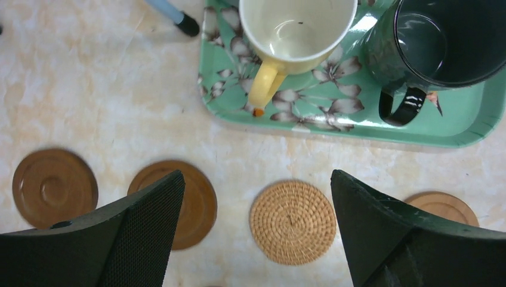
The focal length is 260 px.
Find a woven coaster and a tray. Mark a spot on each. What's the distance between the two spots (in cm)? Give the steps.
Woven coaster: at (292, 215), depth: about 29.3 cm
Tray: at (326, 104), depth: about 28.0 cm
Offset across the image: about 12.8 cm
Depth offset = 29.3 - 28.0 = 1.3 cm
Distance = sqrt(offset across the image^2 + depth offset^2) = sqrt(12.8^2 + 1.3^2) = 12.9 cm
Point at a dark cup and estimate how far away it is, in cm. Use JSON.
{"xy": [434, 42], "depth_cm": 25.5}
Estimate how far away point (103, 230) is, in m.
0.071
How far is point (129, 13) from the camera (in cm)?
29.9
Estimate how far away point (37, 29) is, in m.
0.313
